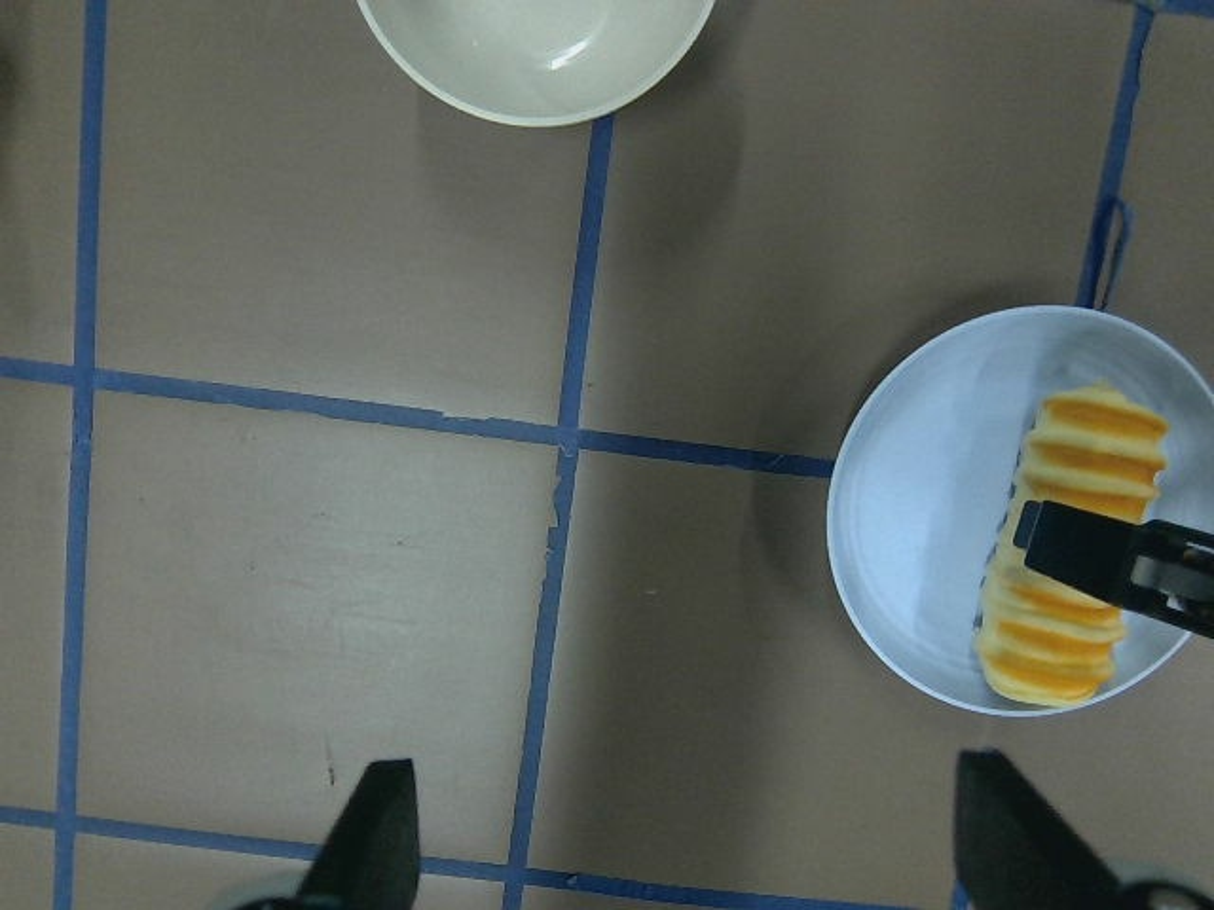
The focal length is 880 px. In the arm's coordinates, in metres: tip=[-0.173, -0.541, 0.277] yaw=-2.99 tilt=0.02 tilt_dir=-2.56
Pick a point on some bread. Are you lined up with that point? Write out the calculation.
Bread: pixel (1048, 636)
Where the gripper would land: (632, 512)
Error right in the image ≈ 0.192 m
Error up in the image ≈ -0.055 m
Image right, in the arm's axes = (cos(yaw), sin(yaw)) = (cos(-2.99), sin(-2.99)) = (-0.989, -0.151)
Image up, in the arm's axes = (-sin(yaw), cos(yaw)) = (0.151, -0.989)
Move = error right × image right + error up × image up = 0.192 × (-0.989, -0.151) + (-0.055) × (0.151, -0.989) = (-0.198, 0.025) m
Target = tip + move = (-0.173, -0.541) + (-0.198, 0.025) = (-0.371, -0.516) m
Distance to move = √((-0.198)² + 0.025²) = 0.200 m
Lined up (within 0.02 m)? 0.200 ≥ 0.02, so no
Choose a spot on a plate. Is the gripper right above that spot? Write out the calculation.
Plate: pixel (917, 503)
Where the gripper would land: (632, 512)
Error right in the image ≈ 0.143 m
Error up in the image ≈ 0.002 m
Image right, in the arm's axes = (cos(yaw), sin(yaw)) = (cos(-2.99), sin(-2.99)) = (-0.989, -0.151)
Image up, in the arm's axes = (-sin(yaw), cos(yaw)) = (0.151, -0.989)
Move = error right × image right + error up × image up = 0.143 × (-0.989, -0.151) + 0.002 × (0.151, -0.989) = (-0.141, -0.024) m
Target = tip + move = (-0.173, -0.541) + (-0.141, -0.024) = (-0.314, -0.565) m
Distance to move = √((-0.141)² + (-0.024)²) = 0.143 m
Lined up (within 0.02 m)? 0.143 ≥ 0.02, so no
